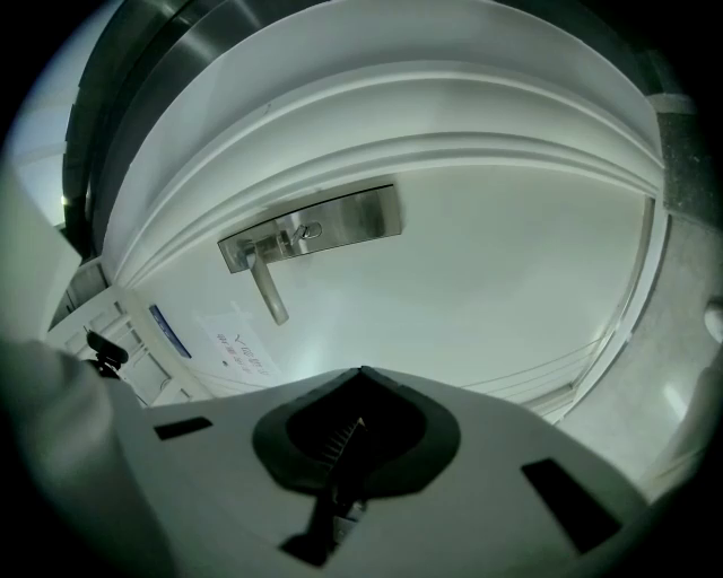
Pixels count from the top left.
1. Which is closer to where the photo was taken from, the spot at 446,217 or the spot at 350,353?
Looking at the spot at 446,217 and the spot at 350,353, the camera sits closer to the spot at 446,217.
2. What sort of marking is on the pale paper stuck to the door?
Reddish written characters
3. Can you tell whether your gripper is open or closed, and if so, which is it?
Can't tell for sure
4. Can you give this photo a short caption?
White door with a metal lever
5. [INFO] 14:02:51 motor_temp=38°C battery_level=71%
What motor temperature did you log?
The motor temperature logged was 38°C.
